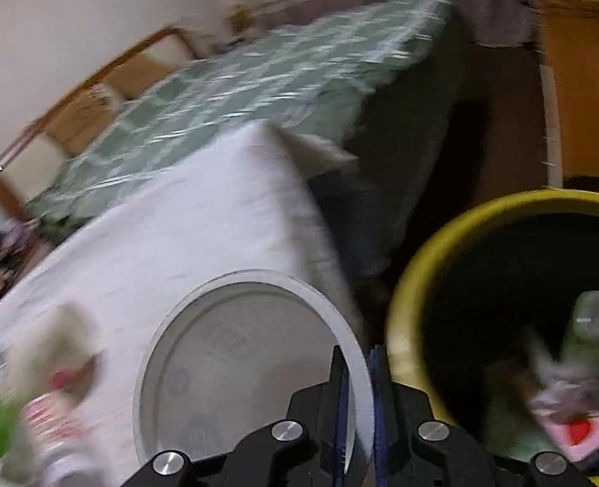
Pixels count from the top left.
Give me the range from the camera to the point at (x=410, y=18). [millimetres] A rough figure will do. 1280 mm
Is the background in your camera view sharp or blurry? The background is blurry, with visible motion blur.
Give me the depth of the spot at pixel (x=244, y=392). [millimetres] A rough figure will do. 141 mm
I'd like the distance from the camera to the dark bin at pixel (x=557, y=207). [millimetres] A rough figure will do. 249 mm
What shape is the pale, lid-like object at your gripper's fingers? Round and flat
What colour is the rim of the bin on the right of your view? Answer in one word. Yellow
